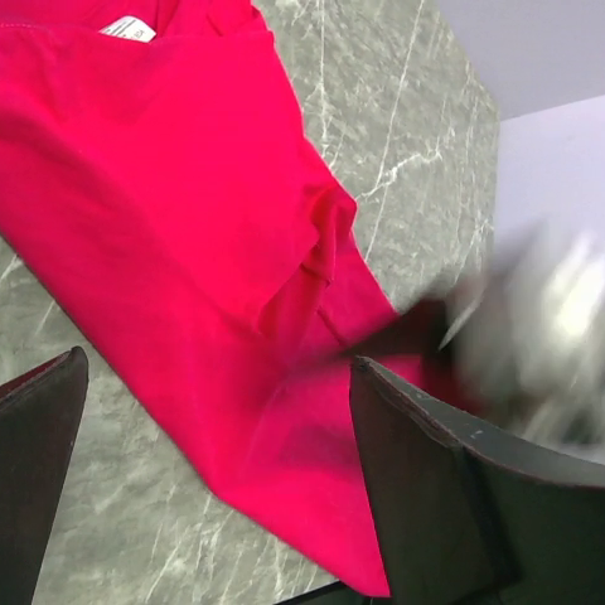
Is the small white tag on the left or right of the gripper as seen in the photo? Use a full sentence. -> Relative to the gripper, the small white tag is on the left.
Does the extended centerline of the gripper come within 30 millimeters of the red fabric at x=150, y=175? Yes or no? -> No.
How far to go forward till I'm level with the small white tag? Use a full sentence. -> The axial distance from the jaws to the small white tag is 219 millimeters.
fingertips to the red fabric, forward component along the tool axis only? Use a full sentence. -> Along the gripper's pointing direction, the red fabric lies ahead of the fingertips by 164 millimeters.
